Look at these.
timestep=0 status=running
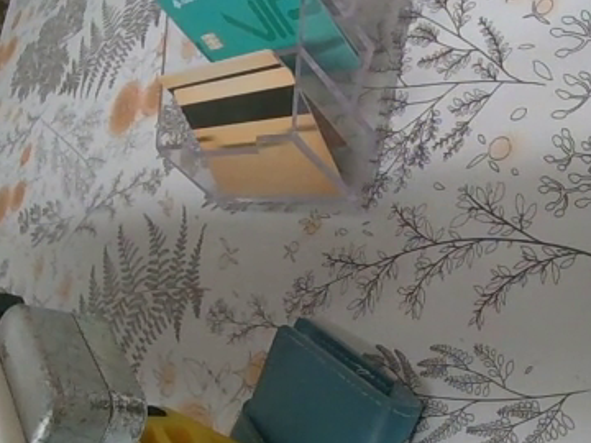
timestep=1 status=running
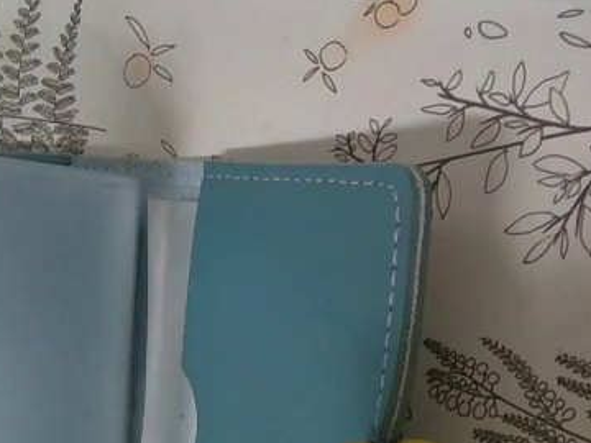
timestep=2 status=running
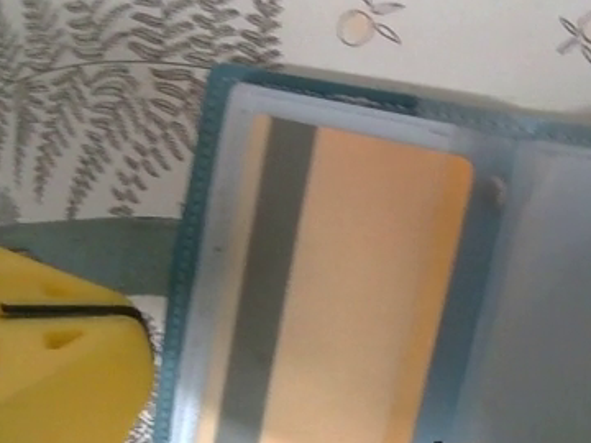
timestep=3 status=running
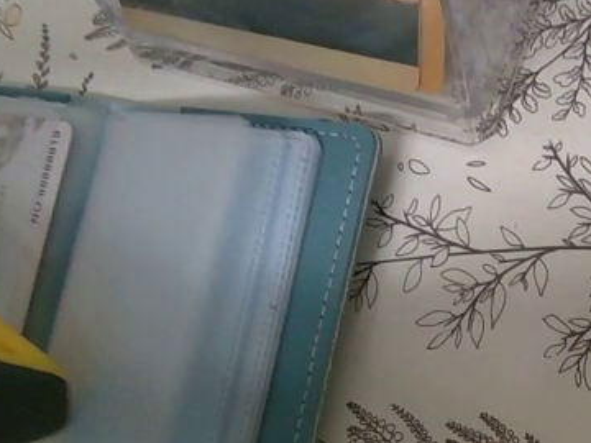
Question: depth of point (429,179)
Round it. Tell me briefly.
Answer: Point (429,179) sits about 0.14 metres away.

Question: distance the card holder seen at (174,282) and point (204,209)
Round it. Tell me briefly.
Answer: Roughly 0.02 metres in a straight line.

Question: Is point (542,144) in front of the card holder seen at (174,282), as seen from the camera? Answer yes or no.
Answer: yes

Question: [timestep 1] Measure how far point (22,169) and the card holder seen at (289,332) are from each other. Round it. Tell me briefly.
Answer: Close to 0.06 metres.

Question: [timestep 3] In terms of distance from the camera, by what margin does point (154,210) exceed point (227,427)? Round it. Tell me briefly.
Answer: That's about 0.02 metres.

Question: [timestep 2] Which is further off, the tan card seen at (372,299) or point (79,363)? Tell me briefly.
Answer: It's the tan card seen at (372,299).

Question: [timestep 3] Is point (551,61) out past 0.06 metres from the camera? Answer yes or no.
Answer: yes

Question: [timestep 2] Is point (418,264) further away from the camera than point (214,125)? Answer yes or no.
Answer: no

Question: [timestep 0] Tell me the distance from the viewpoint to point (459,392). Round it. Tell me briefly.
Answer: Its depth is about 0.21 metres.

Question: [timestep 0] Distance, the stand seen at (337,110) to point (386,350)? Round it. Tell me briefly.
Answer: ~0.09 metres

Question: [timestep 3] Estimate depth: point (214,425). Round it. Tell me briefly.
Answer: The camera is 0.14 metres from point (214,425).

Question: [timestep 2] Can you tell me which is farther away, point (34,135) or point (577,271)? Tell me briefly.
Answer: Point (34,135).

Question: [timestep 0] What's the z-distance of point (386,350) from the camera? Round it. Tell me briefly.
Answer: I'd estimate 0.24 metres.

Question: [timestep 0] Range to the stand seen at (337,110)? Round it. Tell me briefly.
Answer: That's 0.25 metres.

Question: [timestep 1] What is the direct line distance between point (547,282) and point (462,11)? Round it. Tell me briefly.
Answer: It's about 0.05 metres.

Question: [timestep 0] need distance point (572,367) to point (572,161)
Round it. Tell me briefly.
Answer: 0.07 metres

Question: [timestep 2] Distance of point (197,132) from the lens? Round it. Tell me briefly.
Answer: 0.17 metres, roughly.

